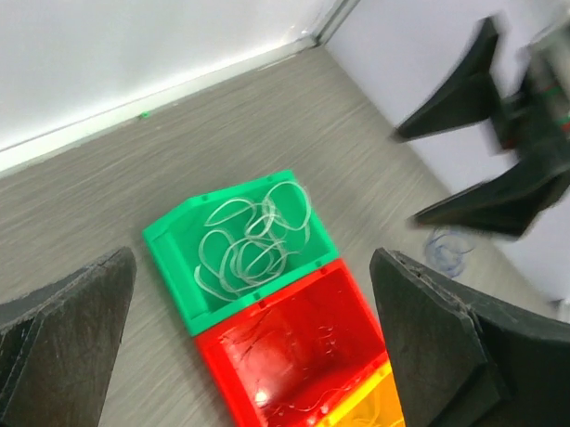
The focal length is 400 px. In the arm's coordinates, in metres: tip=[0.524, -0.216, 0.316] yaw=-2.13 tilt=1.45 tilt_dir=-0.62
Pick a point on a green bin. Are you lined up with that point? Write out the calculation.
Green bin: pixel (174, 268)
Spot straight below the gripper: (124, 376)
Error right in the image: about 0.027 m
Error up in the image: about 0.098 m
Image right, in the arm's axes = (cos(yaw), sin(yaw)) = (cos(-2.13), sin(-2.13)) = (-0.531, -0.848)
Image up, in the arm's axes = (-sin(yaw), cos(yaw)) = (0.848, -0.531)
Move = error right * image right + error up * image up = 0.027 * (-0.531, -0.848) + 0.098 * (0.848, -0.531) = (0.069, -0.075) m
Target = tip + move = (0.524, -0.216) + (0.069, -0.075) = (0.593, -0.291) m
Distance to move = sqrt(0.069^2 + (-0.075)^2) = 0.102 m
Lined up (within 0.02 m)? 0.102 >= 0.02, so no
